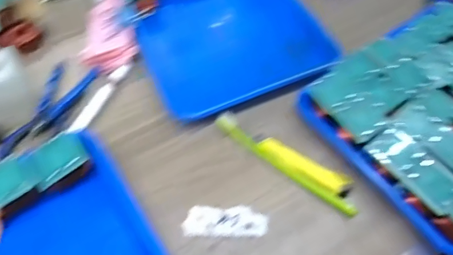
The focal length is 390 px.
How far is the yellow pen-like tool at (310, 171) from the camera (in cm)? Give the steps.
Edges: (264, 138), (348, 190)
Actual size across the line of sight ≈ 11.3 cm
Size in the image = √((348 − 264)² + (190 − 138)²) = 99 px
Distance from the camera = focal length × actual size / size in the image = 390 × 11.3 / 99 = 44.5 cm
